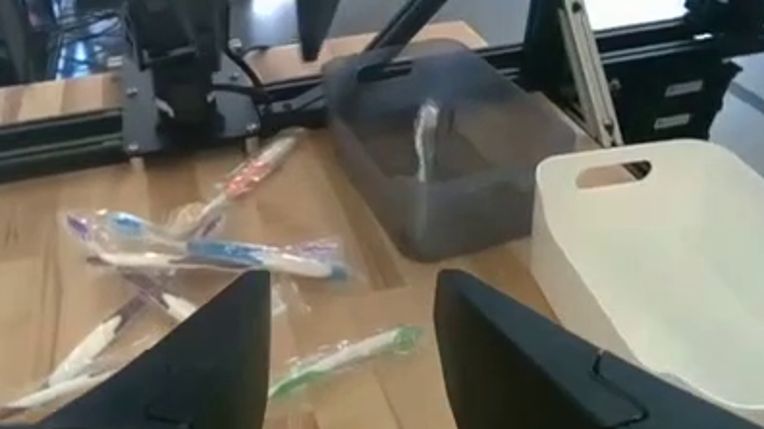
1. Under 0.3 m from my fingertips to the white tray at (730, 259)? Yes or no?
no
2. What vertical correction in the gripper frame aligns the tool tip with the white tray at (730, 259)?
down: 0.137 m
